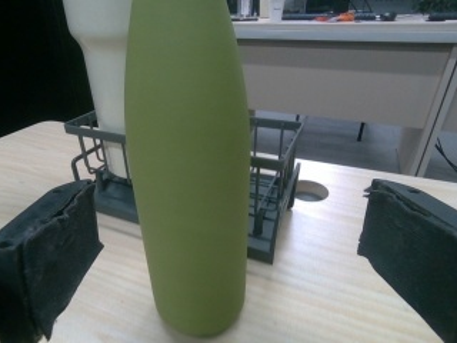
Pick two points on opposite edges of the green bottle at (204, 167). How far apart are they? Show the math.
Physical span ~ 6.4 cm
Opposite edges: (130, 167), (249, 167)
Span in the image = 249 - 130 = 119 px
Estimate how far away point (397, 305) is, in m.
0.24
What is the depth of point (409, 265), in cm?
7.5
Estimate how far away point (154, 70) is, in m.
0.13
